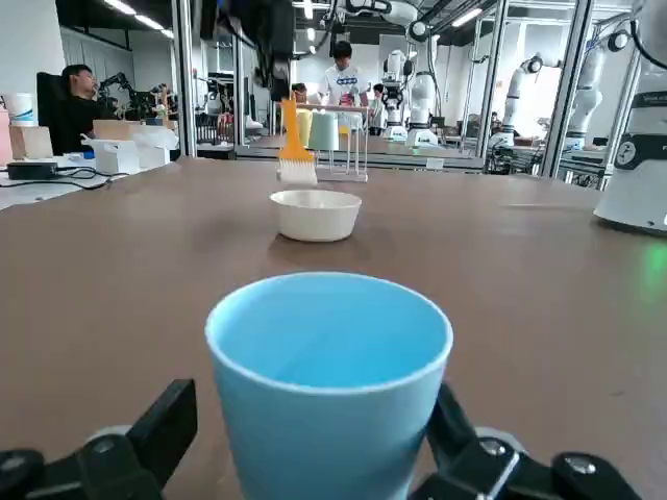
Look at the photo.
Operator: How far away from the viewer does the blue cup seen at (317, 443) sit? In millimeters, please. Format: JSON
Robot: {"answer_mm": 103}
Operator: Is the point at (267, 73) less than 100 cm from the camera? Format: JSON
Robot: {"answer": true}
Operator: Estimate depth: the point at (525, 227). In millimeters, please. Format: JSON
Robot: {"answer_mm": 637}
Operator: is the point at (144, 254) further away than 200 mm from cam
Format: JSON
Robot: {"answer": true}
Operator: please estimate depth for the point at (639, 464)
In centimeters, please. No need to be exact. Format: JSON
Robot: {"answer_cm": 19}
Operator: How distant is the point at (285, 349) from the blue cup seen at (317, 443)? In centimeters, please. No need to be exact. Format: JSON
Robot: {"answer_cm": 6}
